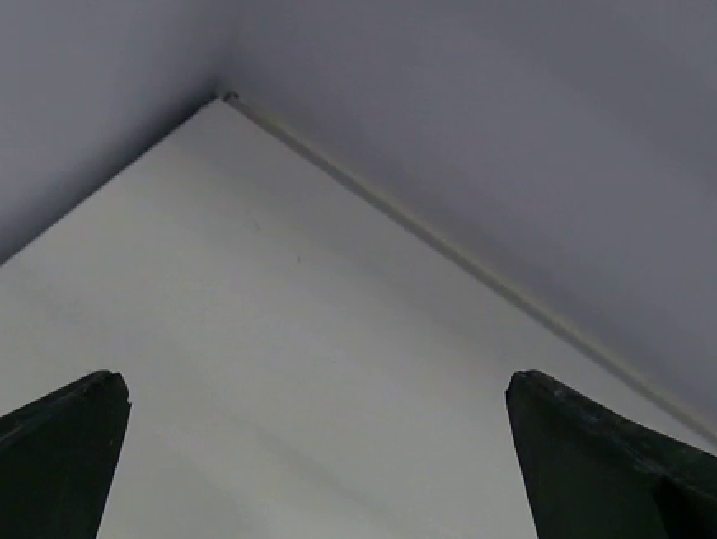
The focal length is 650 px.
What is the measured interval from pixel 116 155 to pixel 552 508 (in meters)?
0.589

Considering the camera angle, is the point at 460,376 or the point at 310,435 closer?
the point at 310,435

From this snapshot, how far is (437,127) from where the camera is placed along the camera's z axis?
0.690 metres

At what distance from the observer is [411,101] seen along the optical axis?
683 millimetres

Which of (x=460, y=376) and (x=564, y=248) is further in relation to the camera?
(x=564, y=248)

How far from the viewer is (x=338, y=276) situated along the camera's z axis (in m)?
0.639

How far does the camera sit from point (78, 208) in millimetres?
547

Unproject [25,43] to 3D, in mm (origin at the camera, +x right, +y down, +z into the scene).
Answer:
(-210, -142, 407)

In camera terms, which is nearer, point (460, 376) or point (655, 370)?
point (460, 376)

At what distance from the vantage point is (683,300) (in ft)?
2.294

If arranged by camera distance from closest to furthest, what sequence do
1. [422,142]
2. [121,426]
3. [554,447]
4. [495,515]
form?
[554,447] < [121,426] < [495,515] < [422,142]

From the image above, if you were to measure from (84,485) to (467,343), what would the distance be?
566 millimetres

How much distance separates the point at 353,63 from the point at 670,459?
0.641m

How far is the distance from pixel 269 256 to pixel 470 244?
10.18 inches

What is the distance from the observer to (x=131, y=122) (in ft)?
2.012

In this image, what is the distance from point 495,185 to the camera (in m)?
0.704

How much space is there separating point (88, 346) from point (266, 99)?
1.254 ft

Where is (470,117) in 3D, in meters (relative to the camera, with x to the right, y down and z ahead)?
(0.114, -0.153, 0.670)

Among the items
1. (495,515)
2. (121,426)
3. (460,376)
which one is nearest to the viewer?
(121,426)

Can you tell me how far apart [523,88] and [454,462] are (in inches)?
14.09

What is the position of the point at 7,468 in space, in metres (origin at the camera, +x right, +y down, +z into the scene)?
(-0.054, 0.031, 0.096)

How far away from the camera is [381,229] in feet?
2.335

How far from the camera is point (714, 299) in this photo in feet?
2.244
